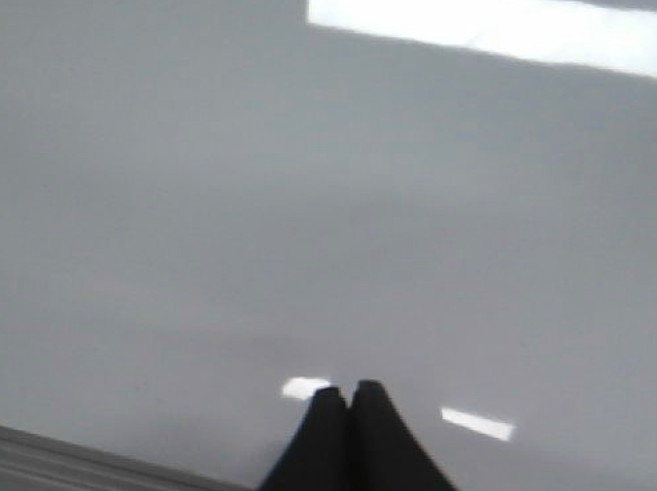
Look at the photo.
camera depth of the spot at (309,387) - 20 cm.
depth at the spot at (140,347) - 21 cm.
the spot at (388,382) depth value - 20 cm.
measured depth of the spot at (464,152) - 20 cm.
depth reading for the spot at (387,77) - 21 cm.
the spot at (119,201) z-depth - 21 cm.
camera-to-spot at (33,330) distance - 21 cm.
